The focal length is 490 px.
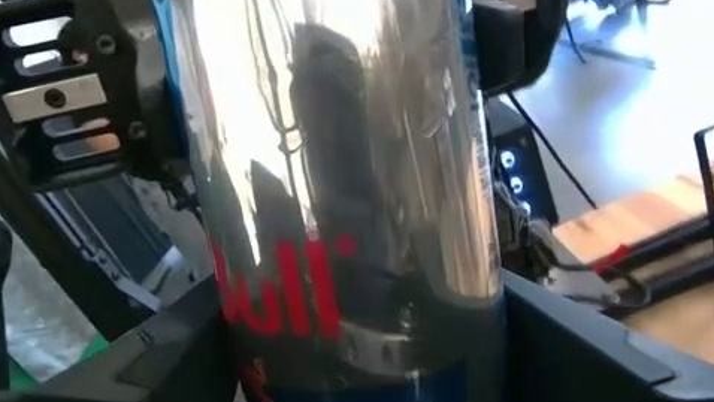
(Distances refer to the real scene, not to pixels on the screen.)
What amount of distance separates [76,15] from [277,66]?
0.296 ft

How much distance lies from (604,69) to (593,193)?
1505mm

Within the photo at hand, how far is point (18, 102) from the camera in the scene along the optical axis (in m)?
0.14

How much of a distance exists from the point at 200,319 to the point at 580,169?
250.7cm

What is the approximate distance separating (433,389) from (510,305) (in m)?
0.03

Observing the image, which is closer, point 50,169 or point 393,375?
point 393,375

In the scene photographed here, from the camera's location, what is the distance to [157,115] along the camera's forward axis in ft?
0.43

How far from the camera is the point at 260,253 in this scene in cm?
7.7

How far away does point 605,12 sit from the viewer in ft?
13.44

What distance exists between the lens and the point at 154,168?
0.15m

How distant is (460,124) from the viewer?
0.262ft

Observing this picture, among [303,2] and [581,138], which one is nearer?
[303,2]

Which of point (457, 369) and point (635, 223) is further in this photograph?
point (635, 223)

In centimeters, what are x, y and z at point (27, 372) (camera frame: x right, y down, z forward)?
(-173.3, 90.4, 243.6)

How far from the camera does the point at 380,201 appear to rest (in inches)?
2.95

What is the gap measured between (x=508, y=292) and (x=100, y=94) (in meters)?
0.12

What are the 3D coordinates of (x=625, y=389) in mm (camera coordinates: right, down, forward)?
(35, 25, 65)

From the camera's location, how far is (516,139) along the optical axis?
1.94 meters

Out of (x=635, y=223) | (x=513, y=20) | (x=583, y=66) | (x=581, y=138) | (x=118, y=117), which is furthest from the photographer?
(x=583, y=66)

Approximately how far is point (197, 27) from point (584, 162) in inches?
101.39

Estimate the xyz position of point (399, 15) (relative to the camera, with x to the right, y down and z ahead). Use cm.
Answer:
(0.6, -2.8, 7.4)

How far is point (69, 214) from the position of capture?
0.41m

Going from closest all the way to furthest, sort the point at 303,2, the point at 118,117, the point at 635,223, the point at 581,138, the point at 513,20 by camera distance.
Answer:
the point at 303,2 < the point at 118,117 < the point at 513,20 < the point at 635,223 < the point at 581,138
